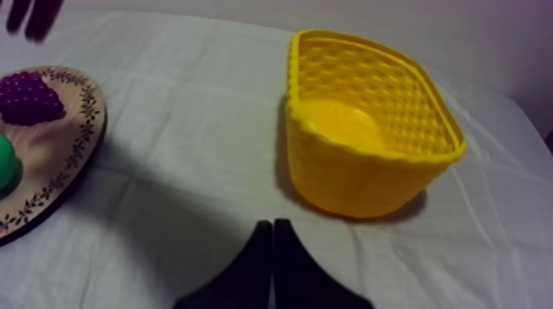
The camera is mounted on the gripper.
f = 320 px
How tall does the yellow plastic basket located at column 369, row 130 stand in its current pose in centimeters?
It's 10.3cm tall.
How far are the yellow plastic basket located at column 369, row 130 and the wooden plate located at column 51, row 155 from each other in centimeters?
Somewhere around 39.4cm.
